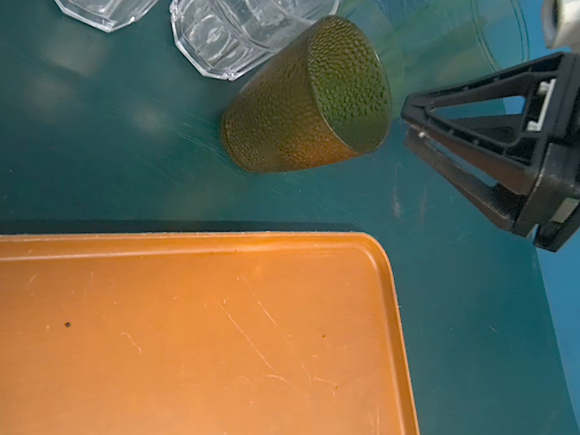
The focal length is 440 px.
Prompt: To get the orange tray @ <200, 363> onto the amber tumbler @ <309, 115>, is the required image direction down or up?
Response: up

Prompt: Would the amber tumbler @ <309, 115> be narrow enough for fingers opened to 40 millimetres?
Response: no

Prompt: State whether the amber tumbler @ <309, 115> lies to the right or left of the orange tray @ <200, 363> as seen in the image.
Response: right

